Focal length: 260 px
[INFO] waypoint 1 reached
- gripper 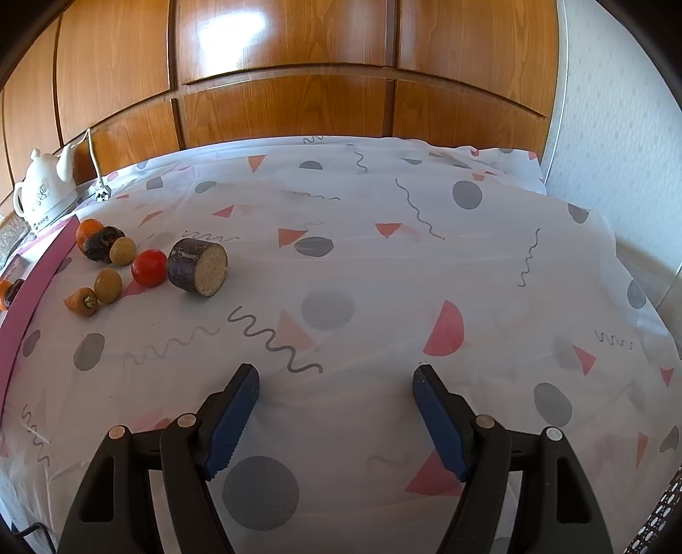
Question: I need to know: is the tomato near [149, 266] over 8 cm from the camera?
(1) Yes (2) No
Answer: (1)

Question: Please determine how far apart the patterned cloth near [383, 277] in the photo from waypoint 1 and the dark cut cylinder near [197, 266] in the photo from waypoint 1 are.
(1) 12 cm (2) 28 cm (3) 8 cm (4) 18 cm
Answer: (1)

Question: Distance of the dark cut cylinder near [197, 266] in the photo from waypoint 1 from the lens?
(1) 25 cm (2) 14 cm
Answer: (2)

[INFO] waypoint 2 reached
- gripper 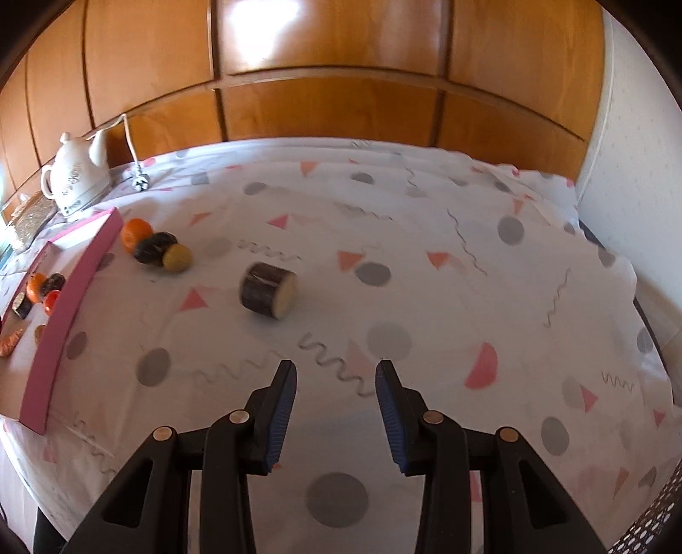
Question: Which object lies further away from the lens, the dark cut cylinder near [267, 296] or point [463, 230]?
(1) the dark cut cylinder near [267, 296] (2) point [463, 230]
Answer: (2)

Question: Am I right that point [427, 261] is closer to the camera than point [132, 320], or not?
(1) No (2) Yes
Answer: (1)

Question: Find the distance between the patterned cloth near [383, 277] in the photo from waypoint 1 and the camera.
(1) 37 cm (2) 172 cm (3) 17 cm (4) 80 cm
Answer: (3)

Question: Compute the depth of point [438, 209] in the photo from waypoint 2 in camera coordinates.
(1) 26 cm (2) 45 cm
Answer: (1)

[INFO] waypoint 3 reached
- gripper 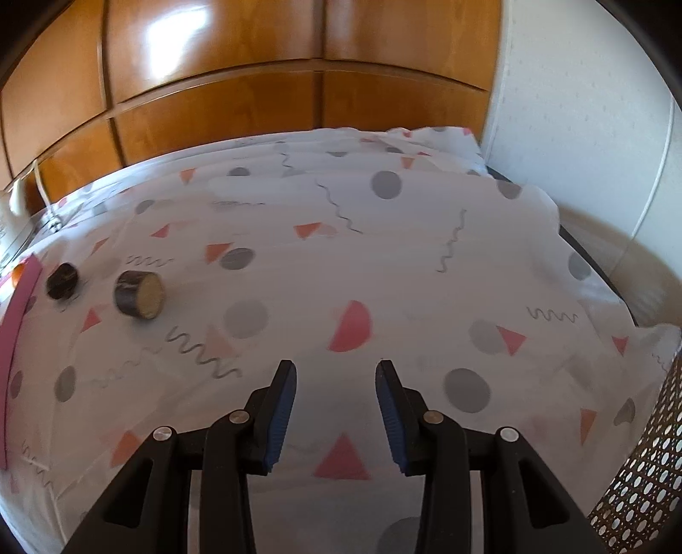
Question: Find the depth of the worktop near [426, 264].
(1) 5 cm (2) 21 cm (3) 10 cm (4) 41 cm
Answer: (2)

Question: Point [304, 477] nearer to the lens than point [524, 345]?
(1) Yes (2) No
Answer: (1)

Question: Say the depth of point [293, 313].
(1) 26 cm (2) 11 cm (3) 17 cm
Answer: (3)

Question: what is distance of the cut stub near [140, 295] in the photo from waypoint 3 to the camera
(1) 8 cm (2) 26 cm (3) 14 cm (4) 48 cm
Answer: (3)

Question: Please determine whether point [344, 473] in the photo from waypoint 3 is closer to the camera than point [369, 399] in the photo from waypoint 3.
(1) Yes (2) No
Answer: (1)

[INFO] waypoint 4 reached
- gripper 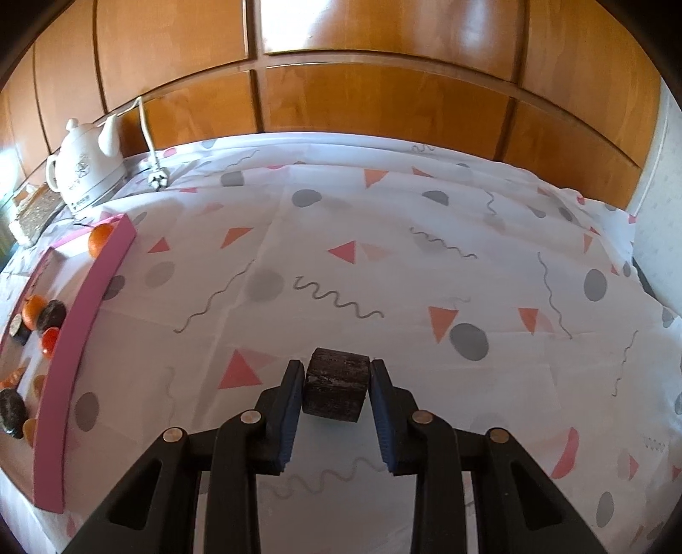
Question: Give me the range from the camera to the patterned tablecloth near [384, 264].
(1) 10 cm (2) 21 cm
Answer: (2)

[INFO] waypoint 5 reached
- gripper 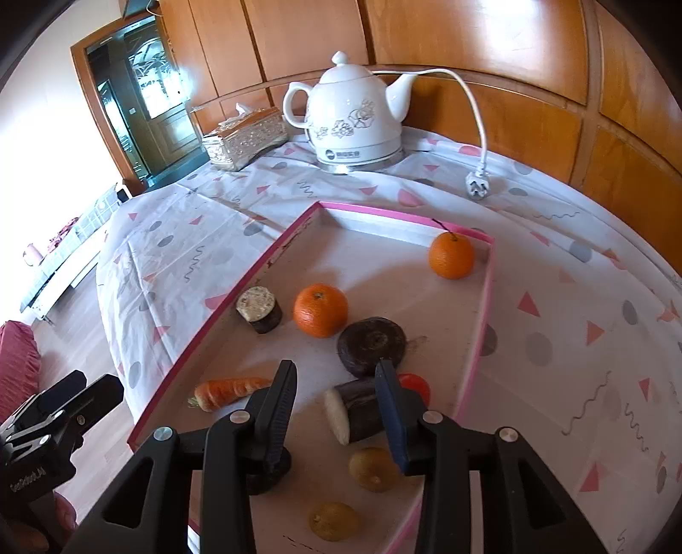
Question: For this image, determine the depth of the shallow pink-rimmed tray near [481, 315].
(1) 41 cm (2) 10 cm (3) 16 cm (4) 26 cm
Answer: (3)

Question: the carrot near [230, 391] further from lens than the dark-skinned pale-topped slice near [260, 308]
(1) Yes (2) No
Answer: (2)

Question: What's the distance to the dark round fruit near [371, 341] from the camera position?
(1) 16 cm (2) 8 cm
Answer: (1)

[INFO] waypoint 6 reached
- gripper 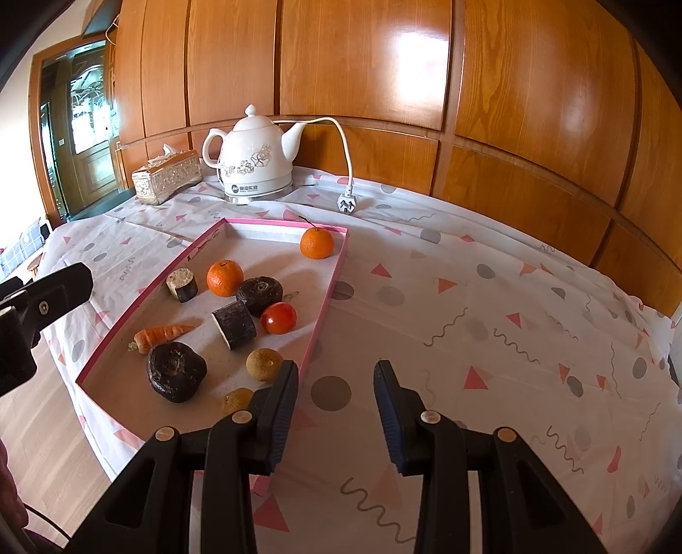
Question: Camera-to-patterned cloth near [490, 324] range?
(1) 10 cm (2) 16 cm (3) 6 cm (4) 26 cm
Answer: (4)

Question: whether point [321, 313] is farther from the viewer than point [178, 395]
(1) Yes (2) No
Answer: (1)

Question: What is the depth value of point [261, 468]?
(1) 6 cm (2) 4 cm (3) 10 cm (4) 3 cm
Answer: (1)

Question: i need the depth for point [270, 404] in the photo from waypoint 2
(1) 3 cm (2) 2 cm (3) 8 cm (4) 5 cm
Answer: (3)

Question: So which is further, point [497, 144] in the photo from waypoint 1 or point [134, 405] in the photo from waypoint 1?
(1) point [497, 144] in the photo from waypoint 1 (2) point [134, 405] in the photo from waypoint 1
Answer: (1)

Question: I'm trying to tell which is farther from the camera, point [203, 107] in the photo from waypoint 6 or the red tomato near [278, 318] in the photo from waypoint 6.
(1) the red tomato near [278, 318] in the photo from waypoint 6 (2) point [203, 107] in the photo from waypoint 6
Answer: (2)

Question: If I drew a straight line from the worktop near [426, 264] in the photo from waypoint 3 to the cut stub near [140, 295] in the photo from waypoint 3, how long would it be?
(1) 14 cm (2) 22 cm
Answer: (2)

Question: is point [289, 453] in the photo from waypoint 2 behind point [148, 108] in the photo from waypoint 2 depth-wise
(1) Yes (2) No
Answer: (2)

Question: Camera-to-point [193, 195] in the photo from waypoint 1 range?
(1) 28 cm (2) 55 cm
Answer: (1)

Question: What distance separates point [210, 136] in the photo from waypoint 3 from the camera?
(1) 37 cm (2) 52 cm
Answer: (1)

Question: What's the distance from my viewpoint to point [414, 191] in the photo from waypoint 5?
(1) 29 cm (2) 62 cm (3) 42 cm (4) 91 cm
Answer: (1)

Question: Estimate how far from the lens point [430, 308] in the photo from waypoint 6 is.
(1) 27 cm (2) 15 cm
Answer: (1)

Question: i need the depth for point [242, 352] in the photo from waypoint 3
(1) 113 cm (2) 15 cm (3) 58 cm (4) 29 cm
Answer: (2)

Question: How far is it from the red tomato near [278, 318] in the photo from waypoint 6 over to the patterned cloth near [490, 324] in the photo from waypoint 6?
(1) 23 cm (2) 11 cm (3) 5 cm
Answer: (1)

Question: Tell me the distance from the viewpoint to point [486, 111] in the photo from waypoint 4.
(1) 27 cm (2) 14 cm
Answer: (1)

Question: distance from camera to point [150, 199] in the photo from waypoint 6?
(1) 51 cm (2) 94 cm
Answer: (1)

